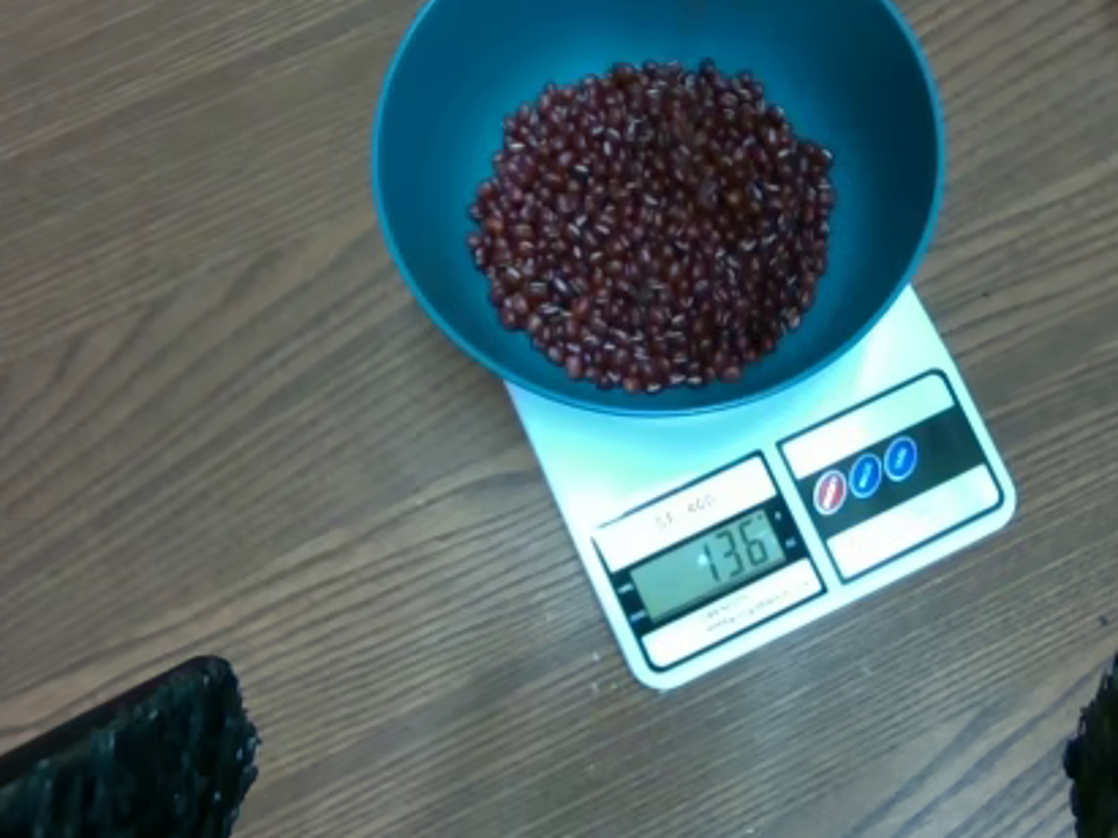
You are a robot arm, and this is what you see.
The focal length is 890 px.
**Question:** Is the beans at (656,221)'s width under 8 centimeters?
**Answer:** no

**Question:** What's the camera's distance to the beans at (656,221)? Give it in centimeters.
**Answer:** 30.2 centimeters

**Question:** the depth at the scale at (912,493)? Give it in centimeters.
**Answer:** 32.1 centimeters

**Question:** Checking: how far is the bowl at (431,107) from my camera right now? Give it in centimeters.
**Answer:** 28.4 centimeters

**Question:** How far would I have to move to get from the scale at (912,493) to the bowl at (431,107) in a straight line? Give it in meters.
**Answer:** 0.212 meters

